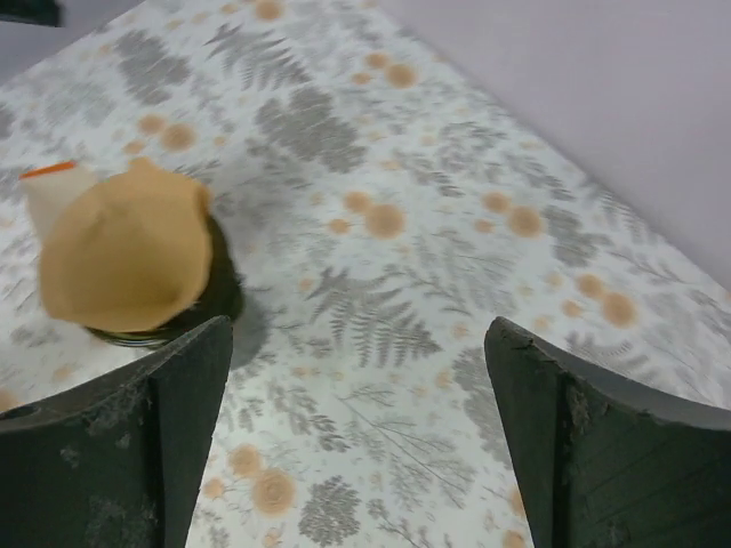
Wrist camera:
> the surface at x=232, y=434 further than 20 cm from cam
Yes.
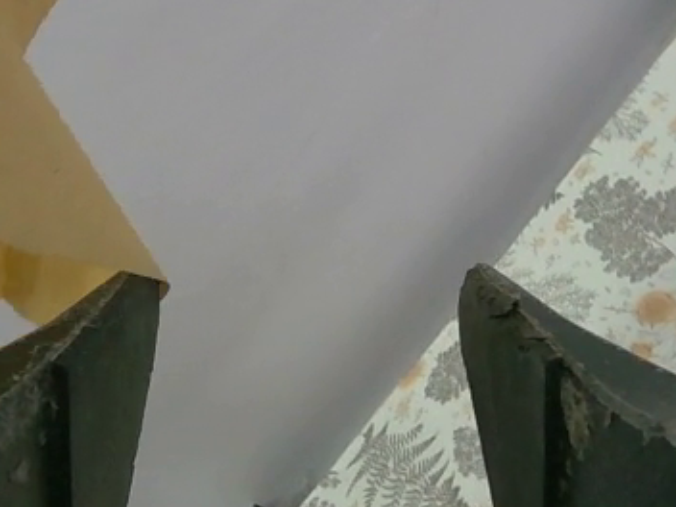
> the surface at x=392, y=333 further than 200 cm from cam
No.
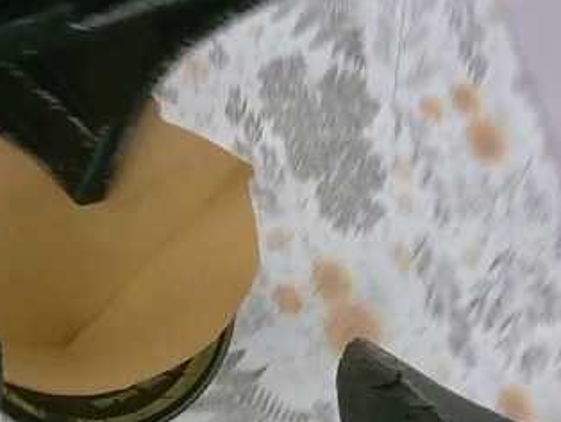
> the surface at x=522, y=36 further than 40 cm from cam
Yes.
